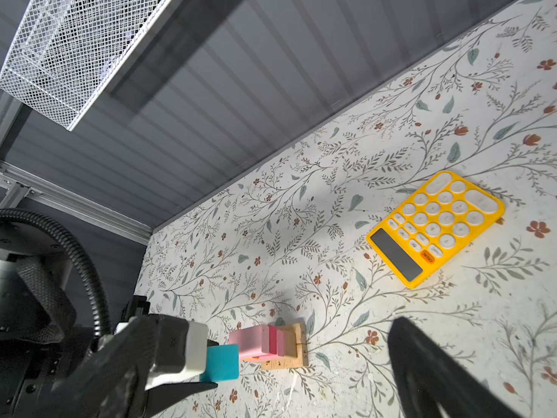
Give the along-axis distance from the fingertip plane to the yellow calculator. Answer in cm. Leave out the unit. 20.0
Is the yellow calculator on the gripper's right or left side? right
